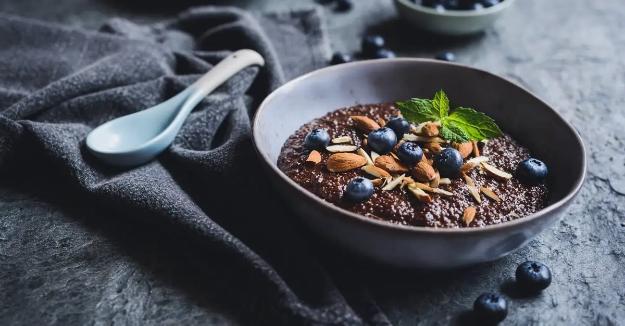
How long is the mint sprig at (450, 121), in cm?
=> roughly 5.1 cm
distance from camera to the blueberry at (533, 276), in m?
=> roughly 0.346 m
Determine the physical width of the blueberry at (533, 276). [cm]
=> roughly 1.5 cm
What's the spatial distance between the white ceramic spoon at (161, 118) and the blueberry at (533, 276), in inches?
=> roughly 7.8 in
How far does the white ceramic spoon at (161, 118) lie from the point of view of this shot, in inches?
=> roughly 16.5 in
